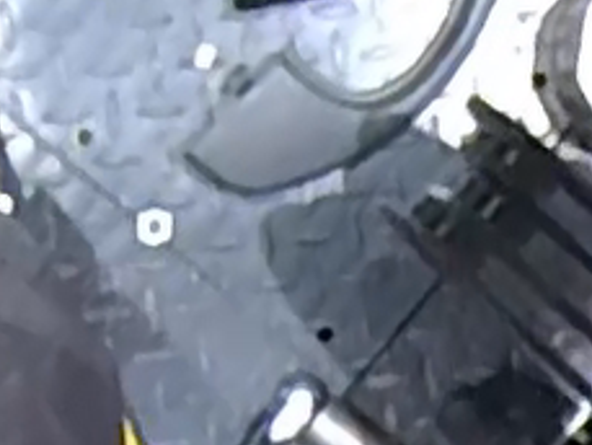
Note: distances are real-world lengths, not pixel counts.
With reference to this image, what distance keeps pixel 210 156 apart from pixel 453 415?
291 mm

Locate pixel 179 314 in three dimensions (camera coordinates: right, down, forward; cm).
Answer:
(-7.6, 6.1, 111.3)

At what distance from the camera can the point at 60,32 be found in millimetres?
1138

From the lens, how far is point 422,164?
43.33 inches

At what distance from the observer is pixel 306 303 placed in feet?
3.630

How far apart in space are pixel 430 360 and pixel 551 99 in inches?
7.54

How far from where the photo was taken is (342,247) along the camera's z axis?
43.57 inches

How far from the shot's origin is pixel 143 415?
3.679ft

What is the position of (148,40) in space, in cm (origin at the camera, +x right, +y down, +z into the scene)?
(-9.8, -12.2, 112.6)

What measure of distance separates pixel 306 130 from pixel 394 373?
0.560ft

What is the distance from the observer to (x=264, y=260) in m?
1.103

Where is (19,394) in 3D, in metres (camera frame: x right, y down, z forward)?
(-0.134, 0.084, 0.833)

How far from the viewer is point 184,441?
111.6 cm

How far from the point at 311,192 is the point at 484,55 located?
14.7cm

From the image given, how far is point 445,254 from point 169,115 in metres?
0.339

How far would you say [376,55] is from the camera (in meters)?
1.102

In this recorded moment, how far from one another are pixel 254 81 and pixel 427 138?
4.77 inches

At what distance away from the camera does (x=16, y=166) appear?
3.730ft
